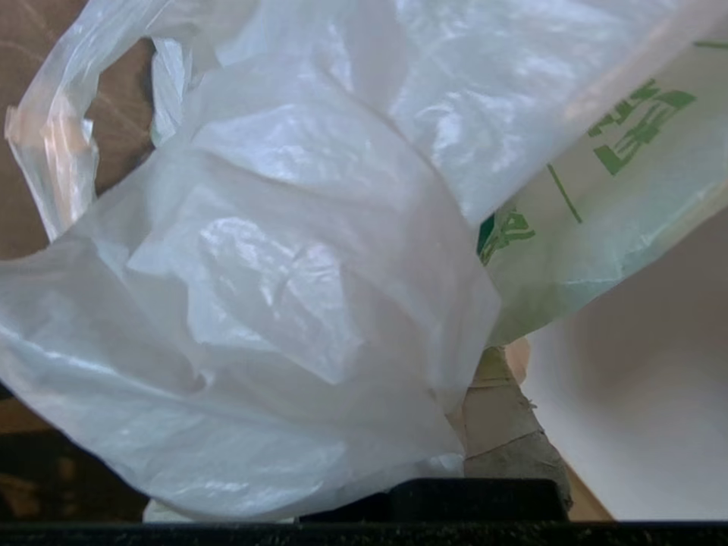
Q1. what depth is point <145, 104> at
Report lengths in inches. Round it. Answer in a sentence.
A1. Seen from the camera, point <145, 104> lies at a depth of 15 inches.

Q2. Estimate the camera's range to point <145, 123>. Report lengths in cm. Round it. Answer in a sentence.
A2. Point <145, 123> lies at roughly 38 centimeters from the camera.

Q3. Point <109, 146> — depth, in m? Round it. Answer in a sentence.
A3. Seen from the camera, point <109, 146> lies at a depth of 0.38 meters.

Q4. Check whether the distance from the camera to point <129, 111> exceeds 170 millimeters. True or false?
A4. true

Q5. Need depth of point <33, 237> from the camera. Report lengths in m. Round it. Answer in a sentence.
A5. In this image, the depth of point <33, 237> is roughly 0.39 meters.

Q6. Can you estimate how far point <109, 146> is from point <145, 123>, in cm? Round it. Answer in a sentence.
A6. The Euclidean distance from point <145, 123> to point <109, 146> measures 3 centimeters.

